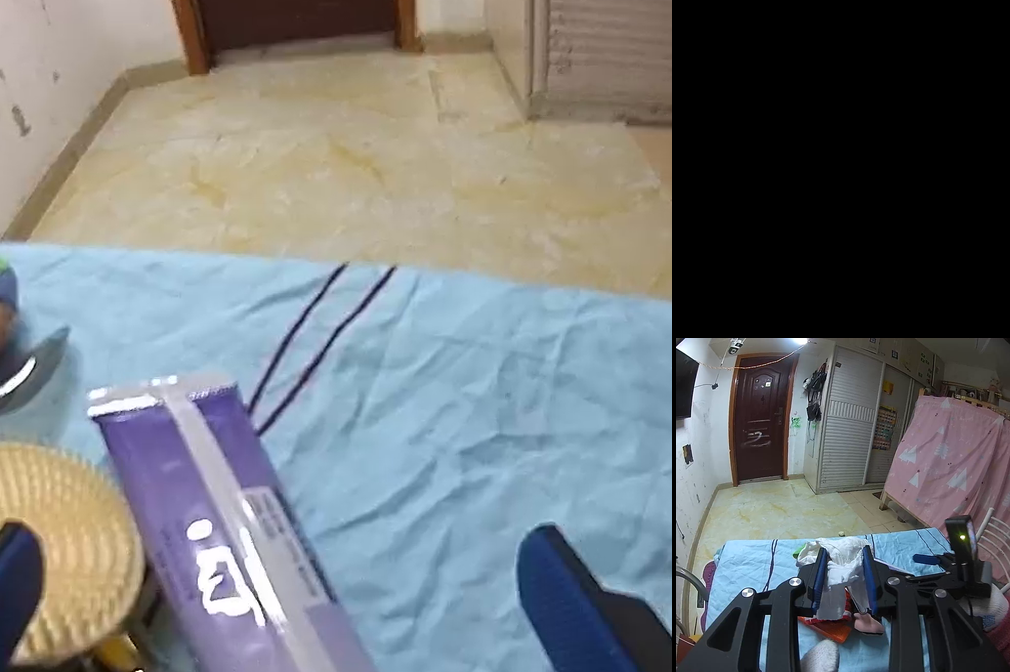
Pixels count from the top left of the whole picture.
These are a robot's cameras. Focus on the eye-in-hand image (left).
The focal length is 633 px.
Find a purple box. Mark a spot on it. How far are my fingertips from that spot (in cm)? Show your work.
Where the fingertips would meet: at (285, 541), depth ≈ 12.9 cm
Purple box: at (240, 583), depth ≈ 12.0 cm
Ahead = object depth − fingertip depth = 12.0 − 12.9 = -0.9 cm
Right of the fingertips ≈ -0.9 cm
Down from the fingertips ≈ 0.7 cm
Total distance = √(ahead² + right² + down²) = √((-0.9)² + (-0.9)² + 0.7²) = 1.5 cm
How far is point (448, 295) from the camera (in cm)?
19.5
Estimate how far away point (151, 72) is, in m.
2.333
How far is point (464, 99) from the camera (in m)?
1.843
